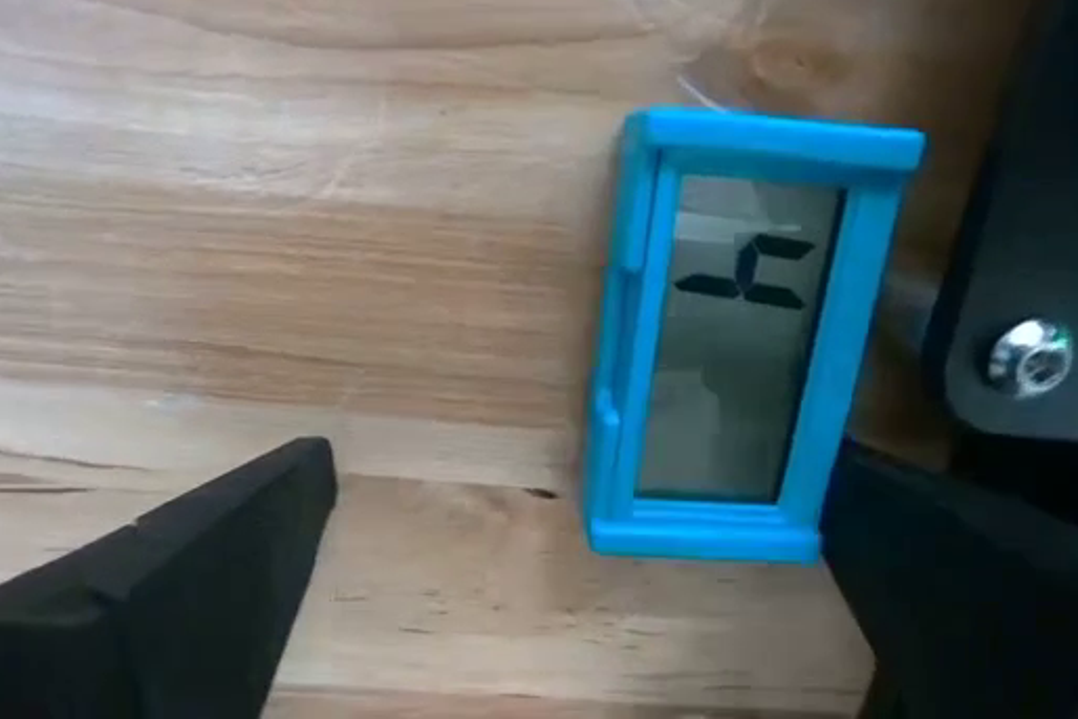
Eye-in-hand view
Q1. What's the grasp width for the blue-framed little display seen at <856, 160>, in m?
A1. Around 0.037 metres, I'd say.

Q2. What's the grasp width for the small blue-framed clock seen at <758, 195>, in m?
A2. Around 0.037 metres, I'd say.

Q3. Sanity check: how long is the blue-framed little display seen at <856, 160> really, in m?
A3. I'd say 0.063 metres.

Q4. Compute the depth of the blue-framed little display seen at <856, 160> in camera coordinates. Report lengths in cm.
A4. 8.6 centimetres, roughly.

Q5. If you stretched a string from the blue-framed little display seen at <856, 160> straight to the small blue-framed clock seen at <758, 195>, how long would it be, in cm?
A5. ~1.2 centimetres

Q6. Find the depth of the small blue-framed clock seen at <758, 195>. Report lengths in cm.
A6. Approximately 9.1 centimetres.

